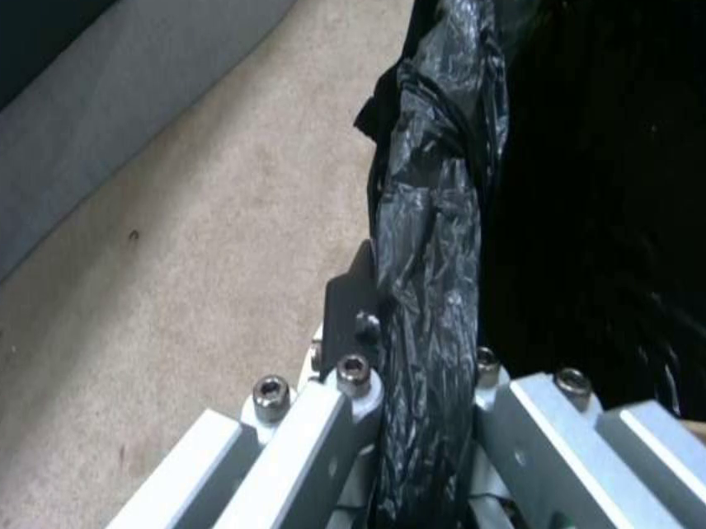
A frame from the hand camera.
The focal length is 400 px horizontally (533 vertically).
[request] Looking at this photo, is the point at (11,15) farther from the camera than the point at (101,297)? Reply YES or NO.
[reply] NO.
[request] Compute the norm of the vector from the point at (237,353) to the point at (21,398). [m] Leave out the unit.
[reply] 0.273
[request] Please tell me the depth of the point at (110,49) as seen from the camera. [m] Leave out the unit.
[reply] 0.570
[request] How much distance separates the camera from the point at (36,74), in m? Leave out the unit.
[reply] 0.477
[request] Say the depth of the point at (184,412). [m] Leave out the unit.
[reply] 0.422
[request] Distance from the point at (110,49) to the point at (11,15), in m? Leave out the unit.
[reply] 0.139
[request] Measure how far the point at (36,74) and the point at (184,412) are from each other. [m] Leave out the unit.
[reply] 0.365
